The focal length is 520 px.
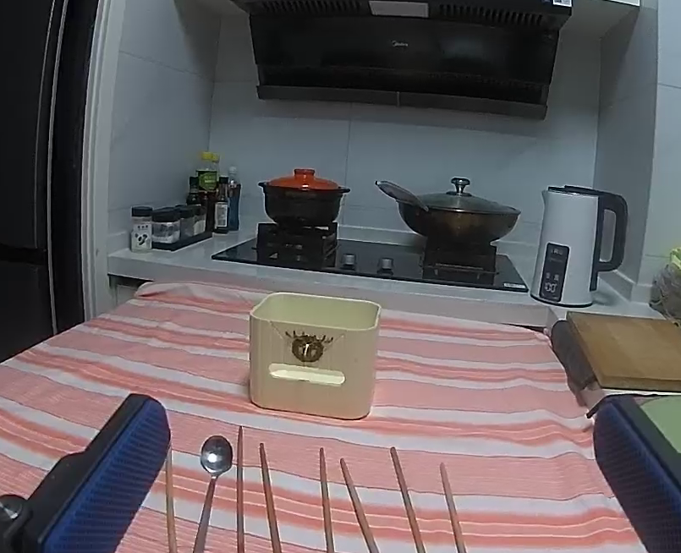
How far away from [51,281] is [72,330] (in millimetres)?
487

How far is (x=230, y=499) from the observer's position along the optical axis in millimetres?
476

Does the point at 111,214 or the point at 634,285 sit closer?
the point at 634,285

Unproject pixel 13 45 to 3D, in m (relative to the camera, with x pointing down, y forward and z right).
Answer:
(-0.607, 1.118, -0.911)

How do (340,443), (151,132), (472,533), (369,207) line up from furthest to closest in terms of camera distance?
(369,207)
(151,132)
(340,443)
(472,533)

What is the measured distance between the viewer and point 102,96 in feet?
3.641

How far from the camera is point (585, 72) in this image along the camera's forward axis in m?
1.437

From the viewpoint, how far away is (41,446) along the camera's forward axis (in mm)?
500

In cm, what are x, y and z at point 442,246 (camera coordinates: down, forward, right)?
(-7.6, 132.3, 26.0)

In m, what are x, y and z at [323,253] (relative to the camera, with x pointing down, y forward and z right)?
(-0.059, 1.346, -0.044)

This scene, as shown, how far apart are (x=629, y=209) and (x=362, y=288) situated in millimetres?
704

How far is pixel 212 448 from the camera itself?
1.745ft

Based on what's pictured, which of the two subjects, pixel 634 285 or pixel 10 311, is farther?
pixel 10 311

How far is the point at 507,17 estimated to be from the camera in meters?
1.210

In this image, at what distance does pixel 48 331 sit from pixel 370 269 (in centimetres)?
87.6

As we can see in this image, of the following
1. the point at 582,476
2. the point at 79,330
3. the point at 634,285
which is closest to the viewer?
the point at 582,476

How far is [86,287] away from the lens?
1202 millimetres

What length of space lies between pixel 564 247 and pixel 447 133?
0.713 meters

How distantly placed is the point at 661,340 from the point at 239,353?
0.698 meters

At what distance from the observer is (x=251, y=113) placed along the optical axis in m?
1.700

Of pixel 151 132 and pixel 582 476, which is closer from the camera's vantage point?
pixel 582 476

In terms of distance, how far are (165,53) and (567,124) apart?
124.6cm

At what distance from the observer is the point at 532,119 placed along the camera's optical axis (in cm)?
151.5
